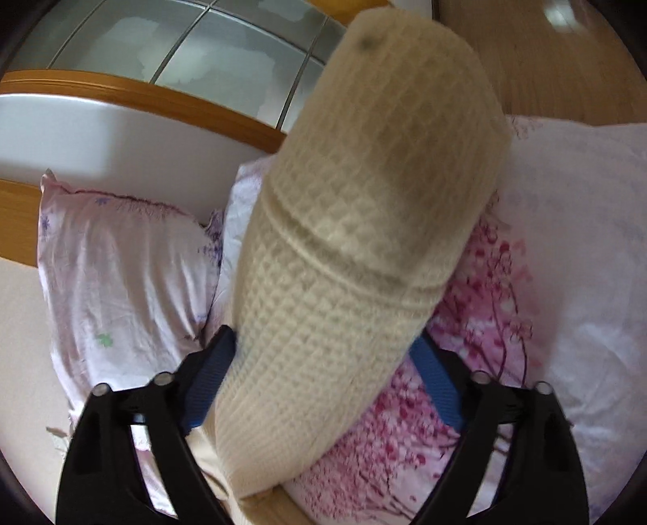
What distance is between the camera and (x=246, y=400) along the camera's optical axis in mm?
103

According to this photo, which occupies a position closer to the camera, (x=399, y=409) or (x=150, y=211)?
(x=399, y=409)

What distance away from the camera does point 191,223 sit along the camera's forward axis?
33.1 cm

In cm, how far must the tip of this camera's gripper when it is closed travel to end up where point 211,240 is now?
28.8

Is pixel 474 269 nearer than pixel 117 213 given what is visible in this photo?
Yes

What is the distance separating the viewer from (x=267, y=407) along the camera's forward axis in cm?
10.1

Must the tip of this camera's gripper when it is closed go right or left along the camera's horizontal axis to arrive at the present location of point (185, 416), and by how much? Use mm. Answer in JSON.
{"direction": "left", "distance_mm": 44}

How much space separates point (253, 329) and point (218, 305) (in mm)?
278

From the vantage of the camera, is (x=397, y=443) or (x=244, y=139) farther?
(x=244, y=139)

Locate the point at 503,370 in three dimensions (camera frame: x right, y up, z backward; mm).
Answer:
(76, -45, -77)

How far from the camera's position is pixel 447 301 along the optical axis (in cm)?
10.5

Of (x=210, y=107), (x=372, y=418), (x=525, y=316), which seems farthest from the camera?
(x=210, y=107)

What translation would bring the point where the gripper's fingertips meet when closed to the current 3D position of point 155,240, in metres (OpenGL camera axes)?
(-0.231, 0.068, -0.155)

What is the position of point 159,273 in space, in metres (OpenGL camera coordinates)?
(-0.222, -0.014, -0.285)

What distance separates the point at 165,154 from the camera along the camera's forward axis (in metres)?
0.342

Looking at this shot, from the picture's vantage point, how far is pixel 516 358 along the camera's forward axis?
2.91 inches

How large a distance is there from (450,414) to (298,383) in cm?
6.1

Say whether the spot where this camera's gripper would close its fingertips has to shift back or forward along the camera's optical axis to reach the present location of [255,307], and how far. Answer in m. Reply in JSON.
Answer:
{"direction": "back", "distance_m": 0.031}

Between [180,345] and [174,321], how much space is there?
0.041 metres

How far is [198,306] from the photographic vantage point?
0.334 m

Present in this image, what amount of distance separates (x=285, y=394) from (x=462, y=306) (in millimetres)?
88

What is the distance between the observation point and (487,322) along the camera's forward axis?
3.47 inches

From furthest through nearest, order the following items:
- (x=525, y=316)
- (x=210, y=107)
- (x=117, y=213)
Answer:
(x=210, y=107), (x=117, y=213), (x=525, y=316)

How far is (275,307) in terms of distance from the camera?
9.4 centimetres

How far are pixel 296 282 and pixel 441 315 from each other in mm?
70

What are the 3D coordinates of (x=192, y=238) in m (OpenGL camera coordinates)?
(-0.190, 0.037, -0.326)

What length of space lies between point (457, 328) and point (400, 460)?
0.268 ft
